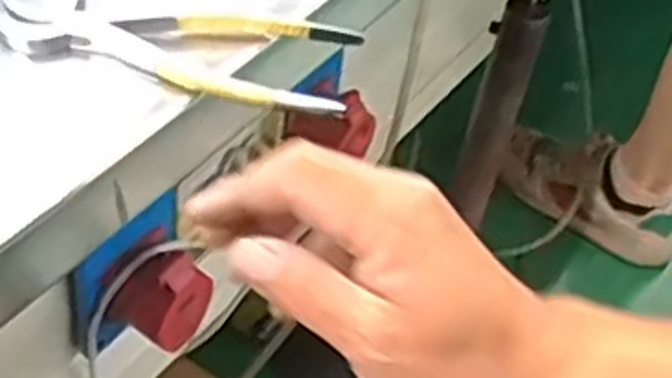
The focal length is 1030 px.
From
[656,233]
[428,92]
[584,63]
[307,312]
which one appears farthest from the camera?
[584,63]

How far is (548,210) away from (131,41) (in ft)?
3.373

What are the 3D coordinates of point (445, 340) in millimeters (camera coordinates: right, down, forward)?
(37, 53, 372)

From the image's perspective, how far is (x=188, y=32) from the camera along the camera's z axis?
53.3 cm

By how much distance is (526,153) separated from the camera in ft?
4.665

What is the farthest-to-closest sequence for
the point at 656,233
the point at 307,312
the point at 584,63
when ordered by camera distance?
the point at 584,63 > the point at 656,233 > the point at 307,312

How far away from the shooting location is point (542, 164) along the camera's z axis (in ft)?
4.694

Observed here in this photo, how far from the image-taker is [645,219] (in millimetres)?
1350

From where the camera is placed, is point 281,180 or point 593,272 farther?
point 593,272

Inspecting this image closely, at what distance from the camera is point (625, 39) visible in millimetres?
1546

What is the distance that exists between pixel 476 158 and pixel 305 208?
2.431ft

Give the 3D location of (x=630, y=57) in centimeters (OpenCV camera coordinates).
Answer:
(43.0, -19.5, 156.7)

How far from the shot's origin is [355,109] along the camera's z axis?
3.112ft

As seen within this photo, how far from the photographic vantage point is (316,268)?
381 mm

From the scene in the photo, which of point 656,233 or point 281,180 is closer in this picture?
point 281,180

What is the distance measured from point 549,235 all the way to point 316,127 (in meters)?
0.552

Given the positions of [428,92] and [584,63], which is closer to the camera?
[428,92]

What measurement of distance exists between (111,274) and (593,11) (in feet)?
3.013

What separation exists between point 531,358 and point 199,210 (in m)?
0.132

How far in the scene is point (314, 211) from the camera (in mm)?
377

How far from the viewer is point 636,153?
132.4 cm

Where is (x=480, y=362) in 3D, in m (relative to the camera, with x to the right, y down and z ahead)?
(0.050, 0.061, 0.378)
